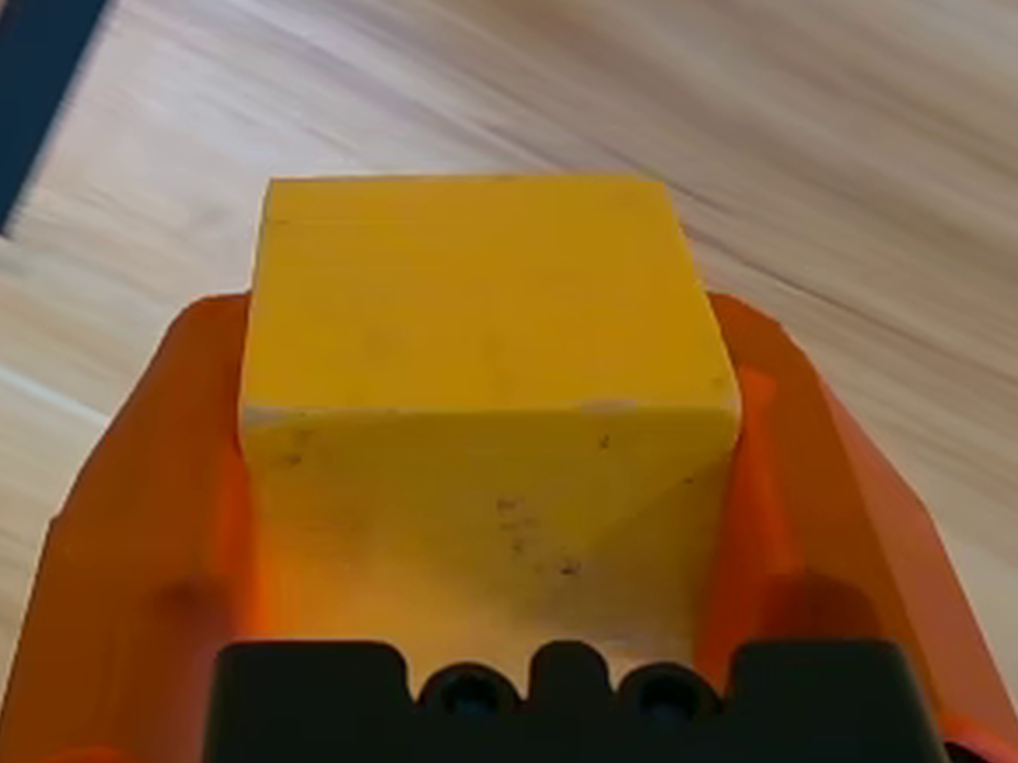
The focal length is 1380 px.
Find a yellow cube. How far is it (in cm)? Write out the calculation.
Position in the image: (488, 369)
Edge pixels: (243, 428), (736, 428)
Span in pixels = 736 - 243 = 493 px
Real span ≈ 4.1 cm
Depth = focal length × real span / span in pixels = 1380 × 4.1 / 493 = 11.5 cm
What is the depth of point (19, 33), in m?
0.266
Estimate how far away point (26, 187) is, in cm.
27.8
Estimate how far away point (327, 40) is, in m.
0.264
